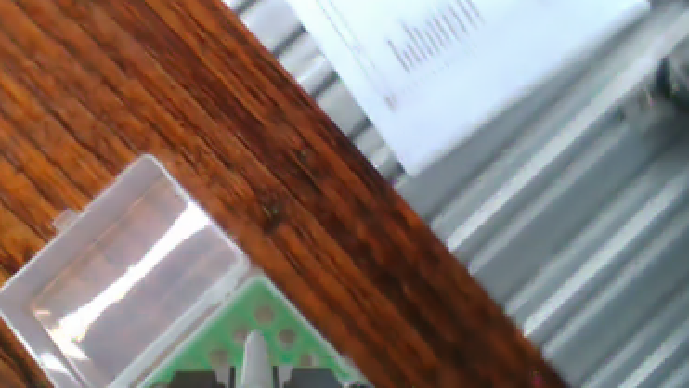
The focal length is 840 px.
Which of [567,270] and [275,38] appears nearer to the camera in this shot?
[275,38]

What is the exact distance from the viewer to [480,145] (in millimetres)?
604

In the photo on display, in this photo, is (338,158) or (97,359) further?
(338,158)

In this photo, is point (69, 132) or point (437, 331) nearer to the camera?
point (69, 132)

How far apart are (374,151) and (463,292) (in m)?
0.117

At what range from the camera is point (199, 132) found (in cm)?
57.3

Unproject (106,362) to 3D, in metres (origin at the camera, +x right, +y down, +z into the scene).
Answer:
(-0.153, 0.109, 0.537)

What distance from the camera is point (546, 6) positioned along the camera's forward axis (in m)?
0.605

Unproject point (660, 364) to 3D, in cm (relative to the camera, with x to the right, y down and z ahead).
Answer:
(22.4, 12.1, 63.1)

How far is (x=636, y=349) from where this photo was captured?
0.628 m

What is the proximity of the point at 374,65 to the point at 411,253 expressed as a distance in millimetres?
134

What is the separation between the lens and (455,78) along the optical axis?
0.598m

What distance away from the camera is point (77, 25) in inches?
21.97

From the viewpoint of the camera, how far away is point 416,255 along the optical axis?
59.9cm

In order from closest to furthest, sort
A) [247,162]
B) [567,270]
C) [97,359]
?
[97,359] → [247,162] → [567,270]

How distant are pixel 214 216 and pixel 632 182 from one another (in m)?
0.299

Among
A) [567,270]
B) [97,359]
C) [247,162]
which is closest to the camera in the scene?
[97,359]

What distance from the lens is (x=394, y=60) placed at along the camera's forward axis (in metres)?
0.591

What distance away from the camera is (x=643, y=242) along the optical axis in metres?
0.626

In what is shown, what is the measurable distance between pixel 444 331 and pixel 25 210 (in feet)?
0.994

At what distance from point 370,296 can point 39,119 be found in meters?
0.259

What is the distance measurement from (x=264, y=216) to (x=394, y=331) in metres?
0.122

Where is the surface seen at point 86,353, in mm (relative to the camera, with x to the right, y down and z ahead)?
(-165, 102, 532)
